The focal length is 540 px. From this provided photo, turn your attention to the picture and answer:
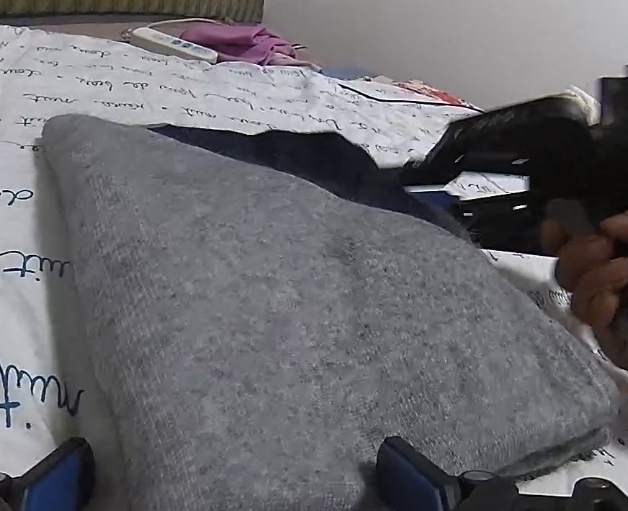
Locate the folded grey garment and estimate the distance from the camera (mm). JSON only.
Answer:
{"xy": [286, 330], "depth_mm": 157}

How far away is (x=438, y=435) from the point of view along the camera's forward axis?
0.147 m

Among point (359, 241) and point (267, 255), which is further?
point (359, 241)

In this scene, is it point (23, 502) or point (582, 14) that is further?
point (582, 14)

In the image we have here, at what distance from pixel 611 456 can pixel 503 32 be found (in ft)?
6.636

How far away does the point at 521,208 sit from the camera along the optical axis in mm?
310

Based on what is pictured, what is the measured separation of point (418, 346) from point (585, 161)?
0.557 feet

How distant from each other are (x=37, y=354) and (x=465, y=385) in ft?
0.449

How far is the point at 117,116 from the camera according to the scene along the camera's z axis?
38.7cm

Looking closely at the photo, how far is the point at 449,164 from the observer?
0.968 ft

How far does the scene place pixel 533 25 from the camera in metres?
1.848

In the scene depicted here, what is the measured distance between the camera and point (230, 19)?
187.9cm

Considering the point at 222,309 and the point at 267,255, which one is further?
the point at 267,255

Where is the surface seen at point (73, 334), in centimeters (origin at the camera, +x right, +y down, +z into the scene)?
(-7.7, 2.5, 16.1)

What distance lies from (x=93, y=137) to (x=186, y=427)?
6.75 inches

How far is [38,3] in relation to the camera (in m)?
1.012

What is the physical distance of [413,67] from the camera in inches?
79.34

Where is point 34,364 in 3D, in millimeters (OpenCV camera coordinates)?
(-83, 31, 143)
